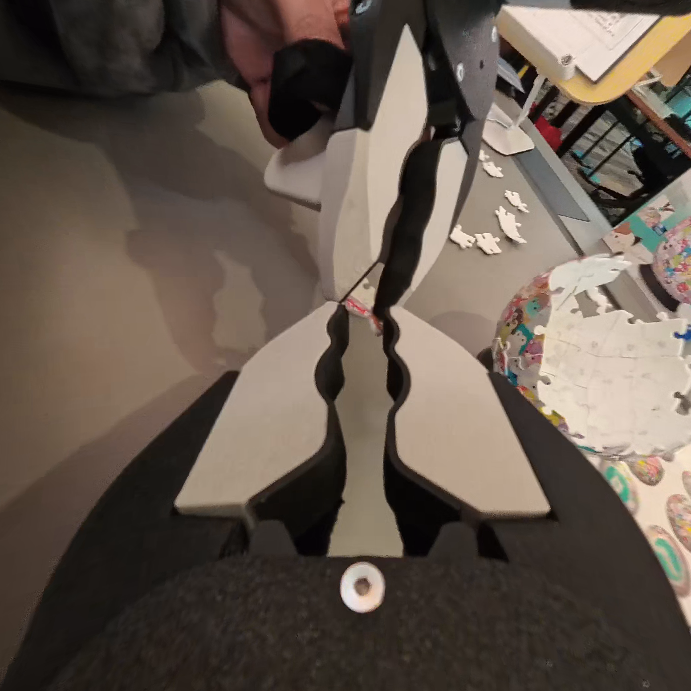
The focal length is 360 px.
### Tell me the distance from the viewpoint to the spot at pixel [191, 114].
29.2 cm

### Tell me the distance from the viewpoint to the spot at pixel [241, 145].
29.9 cm

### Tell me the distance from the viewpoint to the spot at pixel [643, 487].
28.6 cm

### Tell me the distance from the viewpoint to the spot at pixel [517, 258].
39.3 cm

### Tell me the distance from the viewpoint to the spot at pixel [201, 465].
7.2 cm

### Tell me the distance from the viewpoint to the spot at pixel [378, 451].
21.0 cm

